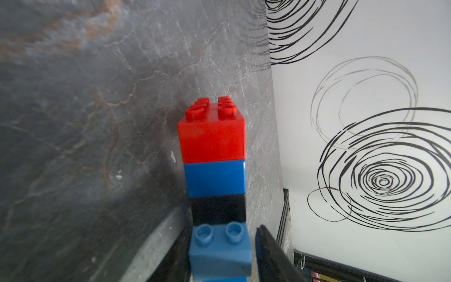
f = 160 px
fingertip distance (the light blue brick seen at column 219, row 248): 17 mm.
